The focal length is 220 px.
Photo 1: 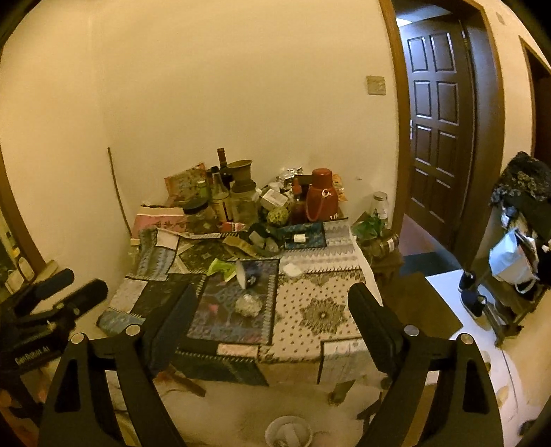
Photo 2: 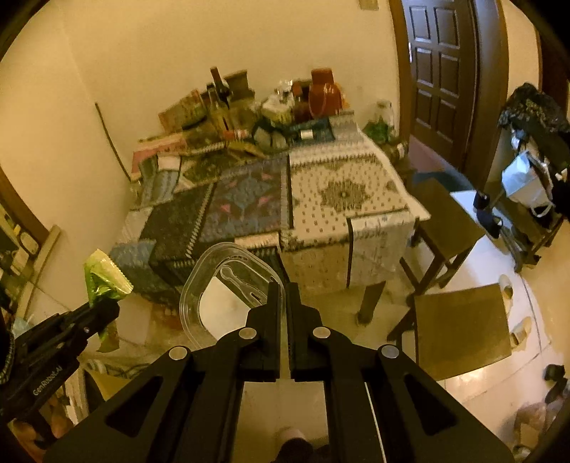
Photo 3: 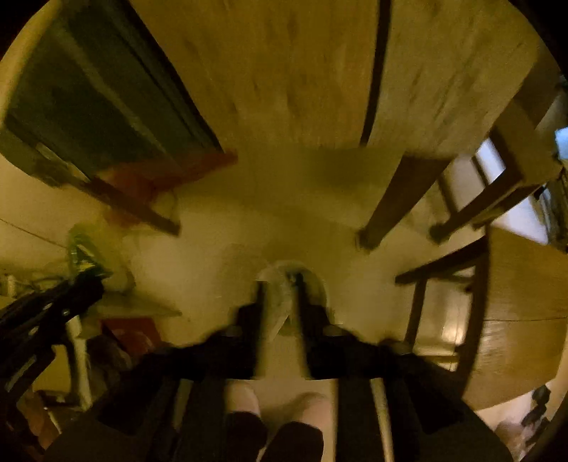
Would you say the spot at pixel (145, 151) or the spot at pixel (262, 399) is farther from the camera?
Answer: The spot at pixel (262, 399) is the farther one.
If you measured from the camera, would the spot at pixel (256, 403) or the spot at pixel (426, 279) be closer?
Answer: Closer: the spot at pixel (426, 279)
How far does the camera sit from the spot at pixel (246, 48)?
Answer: It's 90 millimetres away.
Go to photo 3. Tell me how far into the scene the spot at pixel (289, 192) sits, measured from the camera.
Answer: 721 millimetres from the camera.
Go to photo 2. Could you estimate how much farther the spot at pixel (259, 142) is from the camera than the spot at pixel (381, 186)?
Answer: It's 169 millimetres deeper.
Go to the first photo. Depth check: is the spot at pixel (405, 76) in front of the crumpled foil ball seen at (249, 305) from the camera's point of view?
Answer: No.
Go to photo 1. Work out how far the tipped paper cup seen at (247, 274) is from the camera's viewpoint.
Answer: Looks like 489 millimetres.
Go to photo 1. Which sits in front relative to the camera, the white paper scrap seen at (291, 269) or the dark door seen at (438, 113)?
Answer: Should be the white paper scrap.
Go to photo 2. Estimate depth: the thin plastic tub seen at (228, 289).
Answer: Somewhere near 142 millimetres.
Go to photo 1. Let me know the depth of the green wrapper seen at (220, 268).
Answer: Looks like 572 millimetres.
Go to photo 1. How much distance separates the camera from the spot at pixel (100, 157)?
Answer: Roughly 847 millimetres from the viewpoint.
